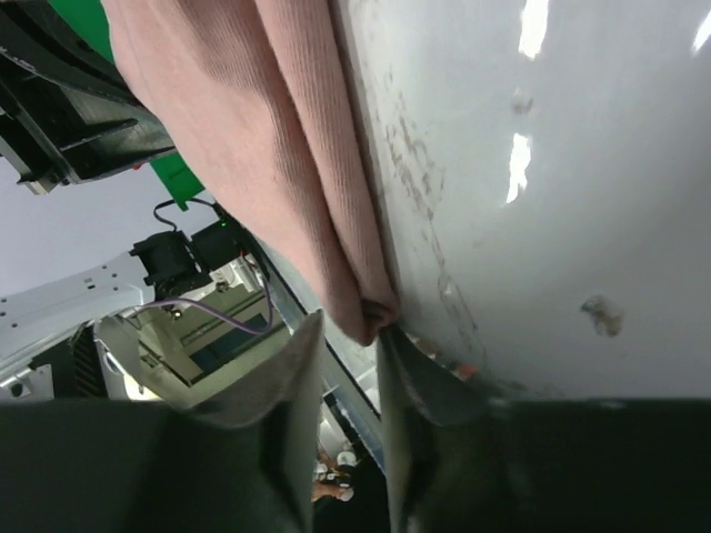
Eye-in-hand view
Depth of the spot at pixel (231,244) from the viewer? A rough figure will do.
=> 63 cm
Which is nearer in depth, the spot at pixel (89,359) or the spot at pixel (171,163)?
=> the spot at pixel (171,163)
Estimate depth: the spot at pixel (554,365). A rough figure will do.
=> 7 cm
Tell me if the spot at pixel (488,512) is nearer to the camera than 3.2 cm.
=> no
